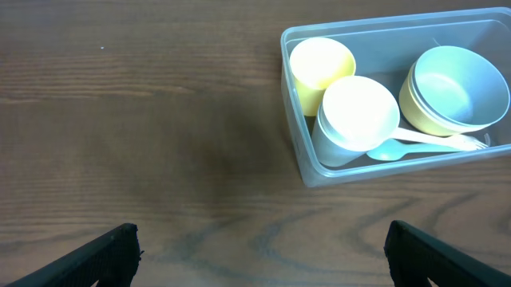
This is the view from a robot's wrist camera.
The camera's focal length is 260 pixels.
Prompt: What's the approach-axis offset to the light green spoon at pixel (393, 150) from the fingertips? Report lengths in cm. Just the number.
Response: 24.2

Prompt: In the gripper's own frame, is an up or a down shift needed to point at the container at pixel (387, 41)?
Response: up

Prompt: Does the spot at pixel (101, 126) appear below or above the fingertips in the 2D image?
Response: above

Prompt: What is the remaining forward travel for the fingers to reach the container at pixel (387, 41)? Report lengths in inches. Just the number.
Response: 11.8

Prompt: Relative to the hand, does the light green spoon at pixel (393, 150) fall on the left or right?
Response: right

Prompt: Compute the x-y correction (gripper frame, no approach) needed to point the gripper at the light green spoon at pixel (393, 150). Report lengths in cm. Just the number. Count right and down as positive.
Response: (+18.5, +9.0)

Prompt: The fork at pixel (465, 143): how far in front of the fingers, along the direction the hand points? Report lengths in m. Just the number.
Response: 0.247

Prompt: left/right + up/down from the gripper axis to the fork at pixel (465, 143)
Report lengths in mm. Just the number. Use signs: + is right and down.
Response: (+286, +82)

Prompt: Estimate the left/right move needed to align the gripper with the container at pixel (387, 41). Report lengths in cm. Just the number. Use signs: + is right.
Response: +17.4

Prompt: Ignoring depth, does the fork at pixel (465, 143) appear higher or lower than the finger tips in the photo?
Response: higher

